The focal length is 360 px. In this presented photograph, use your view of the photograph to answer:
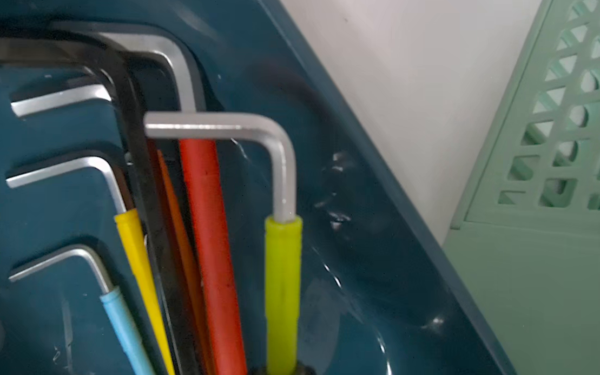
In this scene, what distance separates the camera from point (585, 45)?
0.21 metres

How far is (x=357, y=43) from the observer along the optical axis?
7.50 inches

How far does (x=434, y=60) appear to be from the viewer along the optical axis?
0.702 ft

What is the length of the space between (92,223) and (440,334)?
146 millimetres

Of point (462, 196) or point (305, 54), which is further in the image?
point (462, 196)

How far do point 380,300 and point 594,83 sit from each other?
0.15m

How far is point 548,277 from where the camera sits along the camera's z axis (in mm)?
164

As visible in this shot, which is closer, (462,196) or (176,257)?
(176,257)

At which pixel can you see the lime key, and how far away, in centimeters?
[283,284], 7.9 centimeters

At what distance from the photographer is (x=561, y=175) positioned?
0.18 metres

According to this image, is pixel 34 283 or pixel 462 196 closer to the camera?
pixel 34 283

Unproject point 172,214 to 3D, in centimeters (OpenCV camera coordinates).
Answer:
(-4.4, 0.9, 12.3)

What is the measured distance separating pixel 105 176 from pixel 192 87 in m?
0.05

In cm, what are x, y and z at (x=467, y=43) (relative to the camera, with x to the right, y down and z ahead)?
(9.9, -8.0, 22.6)

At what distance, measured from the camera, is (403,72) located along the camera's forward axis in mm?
205

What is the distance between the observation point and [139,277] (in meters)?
0.13

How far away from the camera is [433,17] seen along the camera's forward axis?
0.699 ft

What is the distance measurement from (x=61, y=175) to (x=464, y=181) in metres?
0.21
